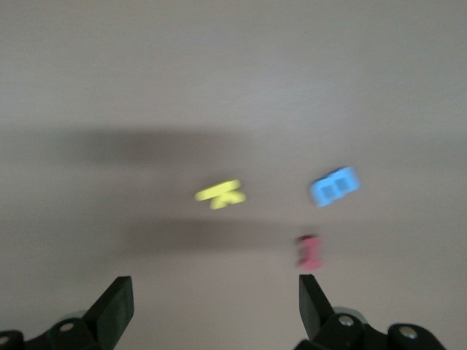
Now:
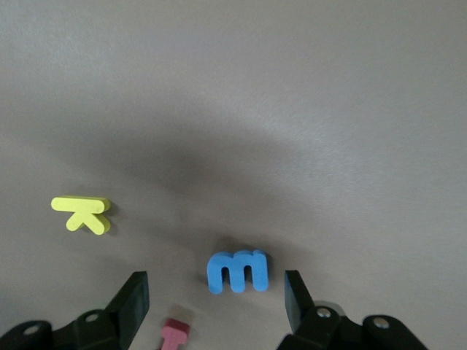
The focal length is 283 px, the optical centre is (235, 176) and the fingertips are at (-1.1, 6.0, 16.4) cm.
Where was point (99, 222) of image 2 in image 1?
[240, 193]
